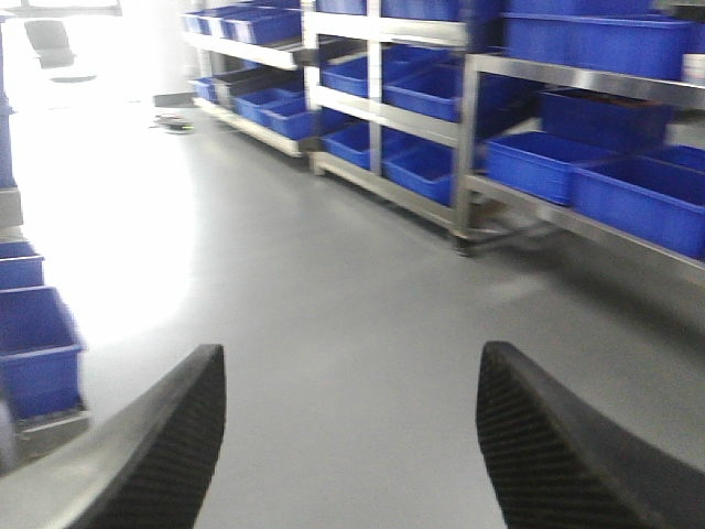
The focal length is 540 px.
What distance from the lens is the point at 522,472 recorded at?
0.097 meters

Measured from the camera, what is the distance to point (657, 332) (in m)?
2.005

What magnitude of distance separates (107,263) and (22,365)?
1.102 meters

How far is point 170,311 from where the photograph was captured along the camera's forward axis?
1958mm

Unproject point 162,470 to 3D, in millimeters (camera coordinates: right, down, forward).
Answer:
(-29, 34, 84)

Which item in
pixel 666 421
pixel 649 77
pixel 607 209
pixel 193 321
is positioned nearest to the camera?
pixel 649 77

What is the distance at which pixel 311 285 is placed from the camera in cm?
224.3

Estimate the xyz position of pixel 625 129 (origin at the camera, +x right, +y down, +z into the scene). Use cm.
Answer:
(104.5, -45.3, 209.9)

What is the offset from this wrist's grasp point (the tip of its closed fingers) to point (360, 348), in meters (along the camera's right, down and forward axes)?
(0.030, 0.318, 1.750)

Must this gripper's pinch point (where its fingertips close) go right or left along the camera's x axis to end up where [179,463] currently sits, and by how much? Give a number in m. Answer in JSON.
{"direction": "left", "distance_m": 0.029}

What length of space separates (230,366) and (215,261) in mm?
605

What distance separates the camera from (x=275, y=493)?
1355 mm

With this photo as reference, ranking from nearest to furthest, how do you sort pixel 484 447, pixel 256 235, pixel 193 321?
pixel 484 447 < pixel 193 321 < pixel 256 235

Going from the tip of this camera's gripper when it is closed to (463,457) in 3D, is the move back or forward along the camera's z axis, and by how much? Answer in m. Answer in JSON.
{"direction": "forward", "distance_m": 1.345}

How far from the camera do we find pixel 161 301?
2016mm

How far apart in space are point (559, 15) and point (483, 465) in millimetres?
1271

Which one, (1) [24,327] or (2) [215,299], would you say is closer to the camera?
(1) [24,327]

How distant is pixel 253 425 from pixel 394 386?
0.446 metres

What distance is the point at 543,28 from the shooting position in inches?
63.95

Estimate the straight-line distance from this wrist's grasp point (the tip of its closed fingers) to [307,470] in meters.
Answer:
1.411

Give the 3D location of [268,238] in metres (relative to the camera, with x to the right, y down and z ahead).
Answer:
(-0.377, -0.041, 2.448)

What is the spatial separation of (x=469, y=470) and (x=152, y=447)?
1.495 metres

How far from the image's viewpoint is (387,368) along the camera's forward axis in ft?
5.838

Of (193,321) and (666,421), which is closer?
(666,421)

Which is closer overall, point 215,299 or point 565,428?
point 565,428

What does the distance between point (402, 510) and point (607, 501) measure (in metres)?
1.389

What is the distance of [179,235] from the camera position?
252.7 cm
